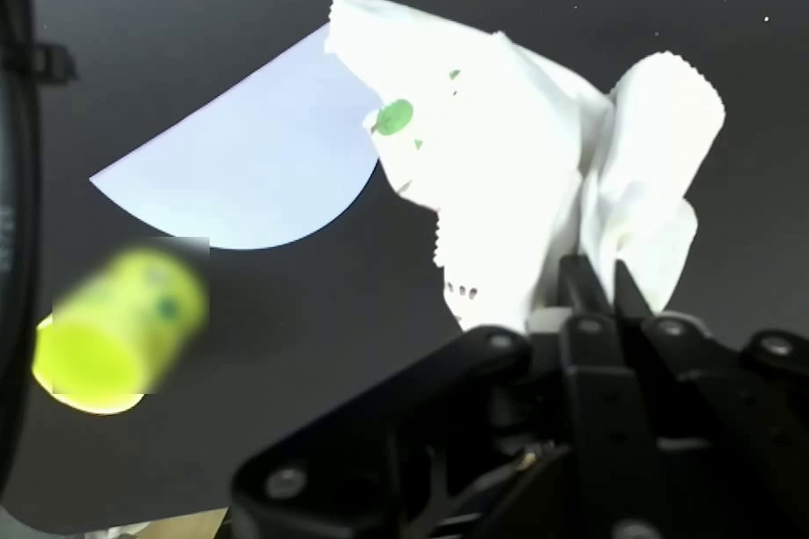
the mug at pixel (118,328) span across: 9.1 cm.
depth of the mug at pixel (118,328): 45.0 cm.
